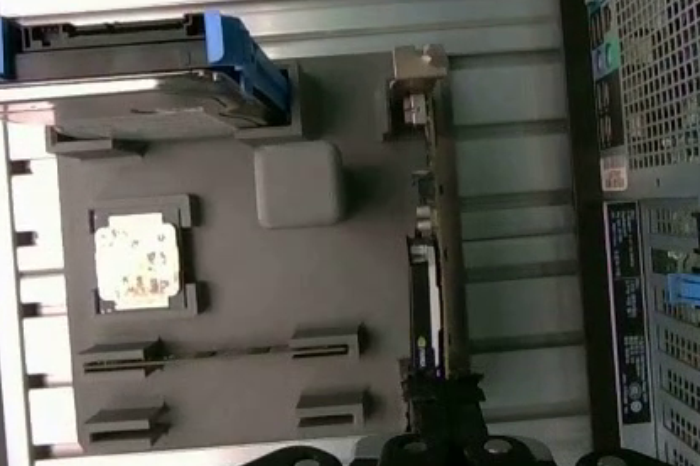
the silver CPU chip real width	4.3 centimeters
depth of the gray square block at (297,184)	22.4 centimeters
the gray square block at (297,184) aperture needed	2.8 centimeters
